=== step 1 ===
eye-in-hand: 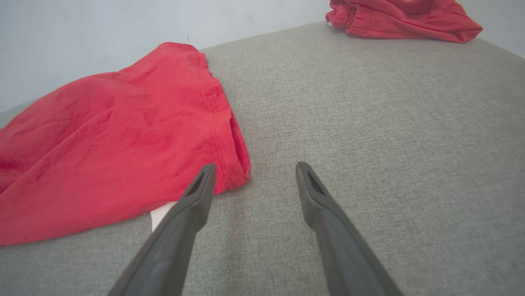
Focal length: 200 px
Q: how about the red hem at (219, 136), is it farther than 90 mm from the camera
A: yep
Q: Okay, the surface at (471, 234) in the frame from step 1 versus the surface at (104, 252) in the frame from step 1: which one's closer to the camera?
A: the surface at (471, 234) in the frame from step 1
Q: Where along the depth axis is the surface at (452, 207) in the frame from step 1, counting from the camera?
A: 115 mm
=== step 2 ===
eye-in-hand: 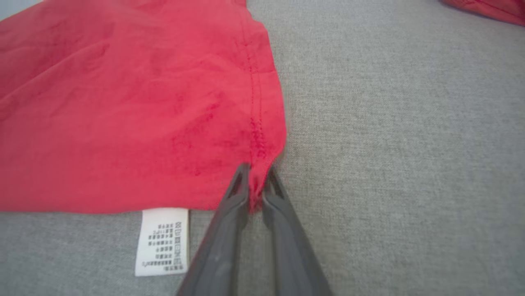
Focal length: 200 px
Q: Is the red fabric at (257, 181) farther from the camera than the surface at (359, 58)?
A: nope
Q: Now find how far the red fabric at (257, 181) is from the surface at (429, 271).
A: 82 mm
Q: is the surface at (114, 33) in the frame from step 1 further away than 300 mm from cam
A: yep
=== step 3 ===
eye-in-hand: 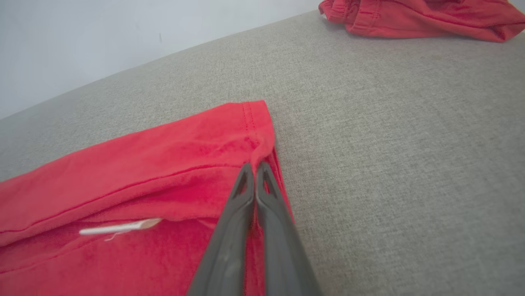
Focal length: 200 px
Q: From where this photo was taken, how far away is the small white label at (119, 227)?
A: 119 mm
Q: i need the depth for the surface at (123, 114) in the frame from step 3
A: 208 mm
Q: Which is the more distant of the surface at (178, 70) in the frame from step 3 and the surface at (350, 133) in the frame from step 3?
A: the surface at (178, 70) in the frame from step 3
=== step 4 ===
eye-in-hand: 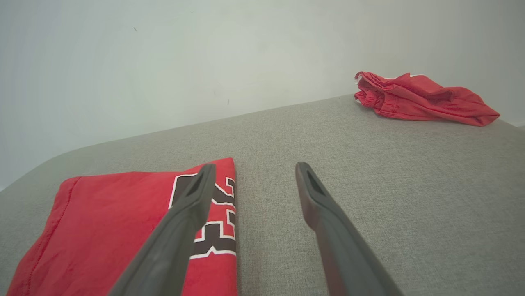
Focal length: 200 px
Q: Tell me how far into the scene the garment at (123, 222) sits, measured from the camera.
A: 196 mm
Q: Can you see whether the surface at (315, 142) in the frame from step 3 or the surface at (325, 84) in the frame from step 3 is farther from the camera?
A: the surface at (325, 84) in the frame from step 3
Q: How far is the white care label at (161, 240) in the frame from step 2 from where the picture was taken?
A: 95 mm
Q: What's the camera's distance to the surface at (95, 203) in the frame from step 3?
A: 123 mm
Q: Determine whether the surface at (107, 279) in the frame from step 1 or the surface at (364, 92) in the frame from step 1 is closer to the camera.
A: the surface at (107, 279) in the frame from step 1
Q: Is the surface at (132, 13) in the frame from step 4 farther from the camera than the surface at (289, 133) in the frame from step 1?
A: yep
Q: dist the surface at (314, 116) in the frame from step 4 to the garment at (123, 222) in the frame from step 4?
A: 331 mm
